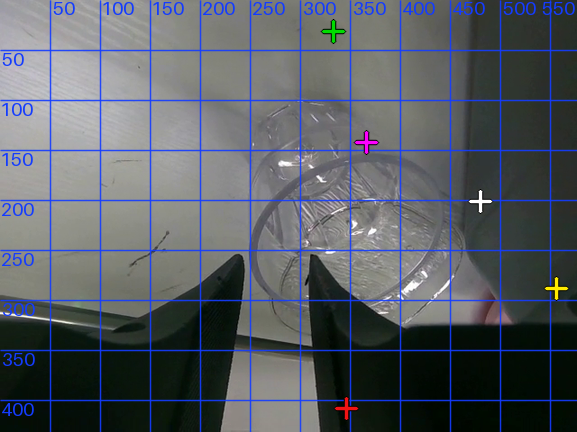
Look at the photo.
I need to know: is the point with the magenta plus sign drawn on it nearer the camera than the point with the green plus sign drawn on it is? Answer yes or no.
no
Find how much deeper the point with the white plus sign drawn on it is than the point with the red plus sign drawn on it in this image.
17.7 cm
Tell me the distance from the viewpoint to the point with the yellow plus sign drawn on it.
17.3 cm
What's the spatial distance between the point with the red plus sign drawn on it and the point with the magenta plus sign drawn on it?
18.7 cm
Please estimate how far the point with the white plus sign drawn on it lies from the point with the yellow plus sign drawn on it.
7.5 cm
